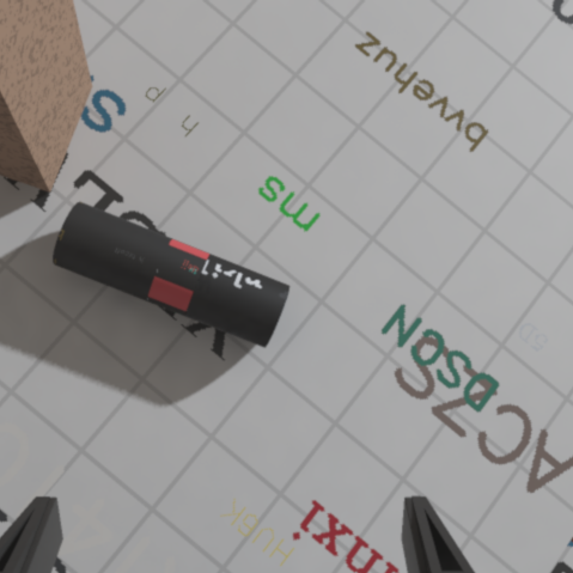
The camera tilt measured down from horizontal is 77°.
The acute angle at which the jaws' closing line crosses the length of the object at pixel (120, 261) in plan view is 21°.
